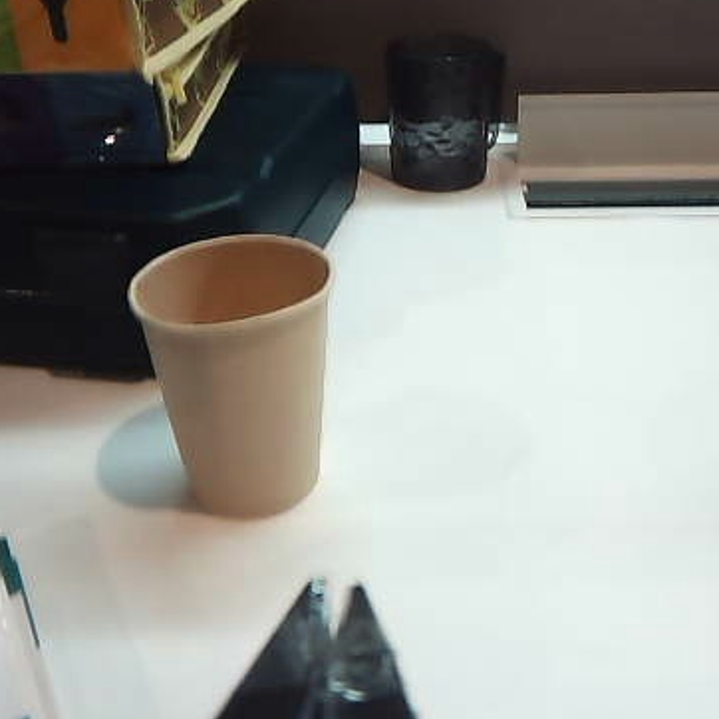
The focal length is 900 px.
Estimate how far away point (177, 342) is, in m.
0.313
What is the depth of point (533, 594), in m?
0.321
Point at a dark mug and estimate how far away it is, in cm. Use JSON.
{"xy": [443, 110], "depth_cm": 64.1}
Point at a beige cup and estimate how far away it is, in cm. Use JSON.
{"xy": [237, 372], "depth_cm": 31.9}
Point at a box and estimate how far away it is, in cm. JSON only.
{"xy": [6, 30], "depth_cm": 40.4}
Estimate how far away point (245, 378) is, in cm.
32.1
